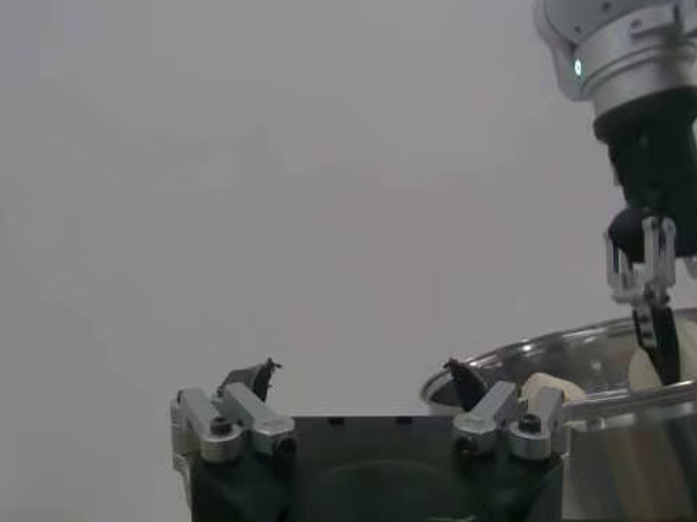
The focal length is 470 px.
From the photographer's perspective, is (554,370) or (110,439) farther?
(110,439)

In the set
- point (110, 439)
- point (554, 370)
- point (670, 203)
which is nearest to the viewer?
point (670, 203)

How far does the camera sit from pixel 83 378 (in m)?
0.664

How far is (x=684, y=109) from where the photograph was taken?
0.286 m

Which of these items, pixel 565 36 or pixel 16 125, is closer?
pixel 565 36

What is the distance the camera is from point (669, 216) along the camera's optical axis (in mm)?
290

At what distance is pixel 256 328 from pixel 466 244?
0.337 metres

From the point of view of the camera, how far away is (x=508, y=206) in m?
0.715

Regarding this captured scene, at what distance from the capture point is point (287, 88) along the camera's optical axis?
703 mm

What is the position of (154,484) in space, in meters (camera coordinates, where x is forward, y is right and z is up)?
(0.663, -0.282, -0.323)

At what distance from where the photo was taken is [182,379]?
674 millimetres

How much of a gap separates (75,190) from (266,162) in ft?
0.924

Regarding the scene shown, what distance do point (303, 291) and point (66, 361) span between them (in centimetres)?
35.9

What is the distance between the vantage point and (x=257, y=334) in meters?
0.682

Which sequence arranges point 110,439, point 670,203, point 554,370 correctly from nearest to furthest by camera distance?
1. point 670,203
2. point 554,370
3. point 110,439

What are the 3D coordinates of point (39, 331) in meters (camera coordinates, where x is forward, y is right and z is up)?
(0.662, -0.451, -0.102)

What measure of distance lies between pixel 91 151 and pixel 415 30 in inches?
20.54

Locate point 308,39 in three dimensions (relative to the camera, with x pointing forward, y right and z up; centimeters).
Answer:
(70.9, -6.1, 33.8)

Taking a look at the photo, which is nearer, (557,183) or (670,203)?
(670,203)

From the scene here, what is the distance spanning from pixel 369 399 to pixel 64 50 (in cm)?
68.5

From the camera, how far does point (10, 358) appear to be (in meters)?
0.658

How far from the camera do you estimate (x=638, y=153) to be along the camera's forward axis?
11.78 inches

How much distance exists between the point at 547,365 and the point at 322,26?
1.881ft
